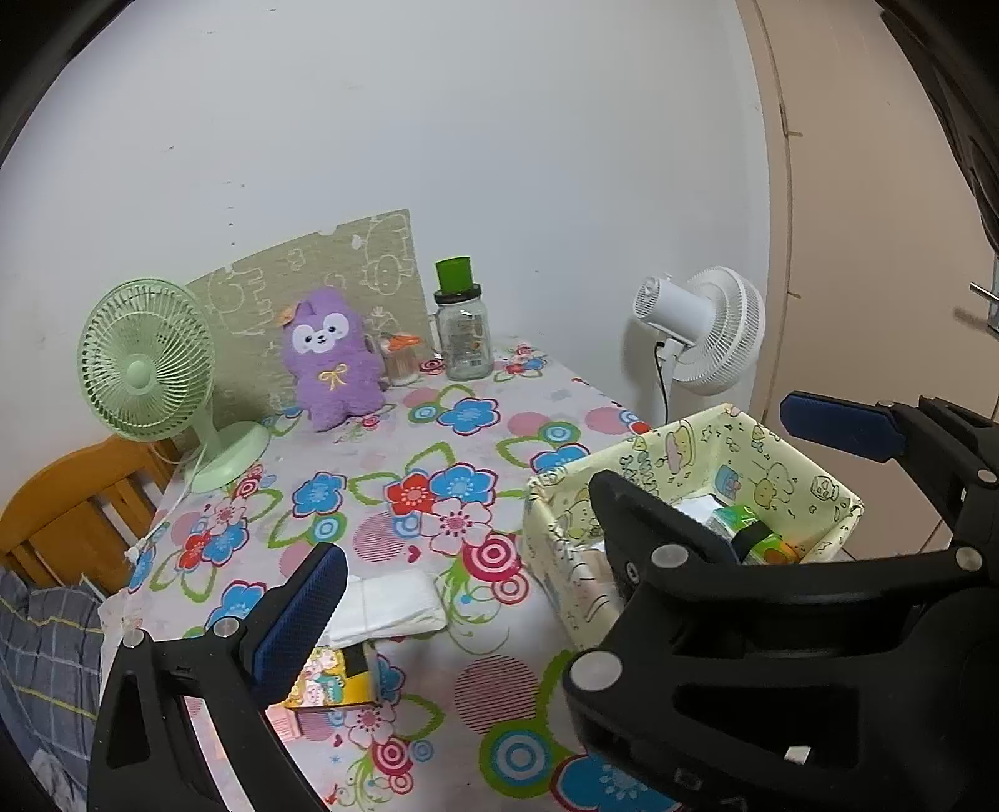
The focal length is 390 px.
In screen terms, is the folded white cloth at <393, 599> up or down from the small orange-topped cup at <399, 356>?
Down.

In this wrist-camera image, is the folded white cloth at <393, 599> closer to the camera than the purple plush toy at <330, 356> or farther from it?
Closer.

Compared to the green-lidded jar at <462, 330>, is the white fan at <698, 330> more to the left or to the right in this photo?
Right.

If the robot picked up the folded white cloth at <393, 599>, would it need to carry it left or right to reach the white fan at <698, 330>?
Right.

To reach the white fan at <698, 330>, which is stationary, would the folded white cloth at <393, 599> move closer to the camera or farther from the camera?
Farther.

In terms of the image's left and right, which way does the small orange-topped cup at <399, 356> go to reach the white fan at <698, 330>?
Right.

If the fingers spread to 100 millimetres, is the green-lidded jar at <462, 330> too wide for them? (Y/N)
N.

